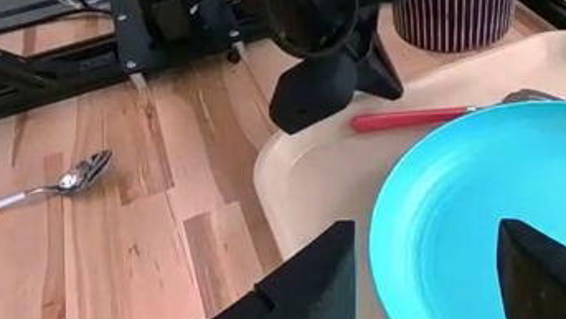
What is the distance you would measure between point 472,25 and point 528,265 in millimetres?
459

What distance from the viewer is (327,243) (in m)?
0.09

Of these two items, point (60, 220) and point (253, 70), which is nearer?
point (60, 220)

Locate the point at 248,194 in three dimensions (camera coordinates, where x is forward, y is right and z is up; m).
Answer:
(0.435, -0.025, -0.027)

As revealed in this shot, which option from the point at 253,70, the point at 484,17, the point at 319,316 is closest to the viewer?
the point at 319,316

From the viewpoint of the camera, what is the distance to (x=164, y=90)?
1.838ft

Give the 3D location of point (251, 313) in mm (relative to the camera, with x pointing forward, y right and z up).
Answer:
(70, -4, -19)

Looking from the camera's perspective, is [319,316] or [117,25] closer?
[319,316]

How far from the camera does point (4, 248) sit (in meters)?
0.45

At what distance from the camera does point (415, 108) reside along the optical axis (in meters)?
0.46

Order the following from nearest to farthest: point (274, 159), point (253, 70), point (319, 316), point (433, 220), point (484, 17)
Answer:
point (319, 316), point (433, 220), point (274, 159), point (484, 17), point (253, 70)

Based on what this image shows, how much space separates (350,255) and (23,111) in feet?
1.82

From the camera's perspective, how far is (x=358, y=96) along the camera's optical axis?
0.46 meters

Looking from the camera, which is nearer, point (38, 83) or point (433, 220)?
point (433, 220)

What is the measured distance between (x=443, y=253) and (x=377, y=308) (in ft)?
0.19

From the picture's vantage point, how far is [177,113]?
529mm

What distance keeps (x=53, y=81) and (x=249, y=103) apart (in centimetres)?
19.7

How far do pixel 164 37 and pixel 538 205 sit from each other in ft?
1.33

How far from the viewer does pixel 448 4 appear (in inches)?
18.83

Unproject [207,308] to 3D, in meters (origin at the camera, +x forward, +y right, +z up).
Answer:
(0.369, -0.048, -0.098)

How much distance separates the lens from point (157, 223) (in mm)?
434

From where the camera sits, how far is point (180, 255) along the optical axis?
40.6 cm

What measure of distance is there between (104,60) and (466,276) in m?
0.43
